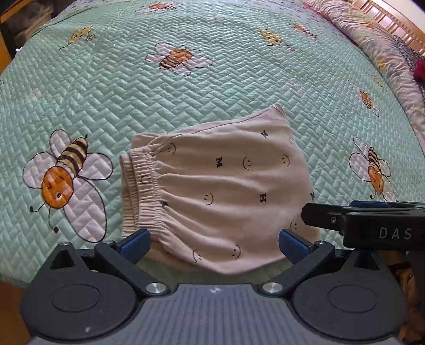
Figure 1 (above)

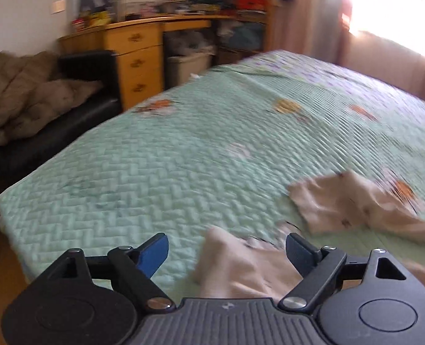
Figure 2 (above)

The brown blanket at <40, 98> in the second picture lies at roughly 70.6 centimeters from the camera.
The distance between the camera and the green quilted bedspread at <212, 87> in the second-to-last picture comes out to 32.4 centimeters.
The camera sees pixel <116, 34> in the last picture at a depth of 96.9 centimeters.
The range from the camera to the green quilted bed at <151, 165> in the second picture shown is 36.7 centimeters.
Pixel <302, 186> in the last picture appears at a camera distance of 32.8 centimeters.
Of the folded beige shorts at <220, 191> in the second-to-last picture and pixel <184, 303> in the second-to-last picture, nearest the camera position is pixel <184, 303> in the second-to-last picture.
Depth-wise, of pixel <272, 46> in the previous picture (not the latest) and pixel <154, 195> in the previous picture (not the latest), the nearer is pixel <154, 195> in the previous picture (not the latest).
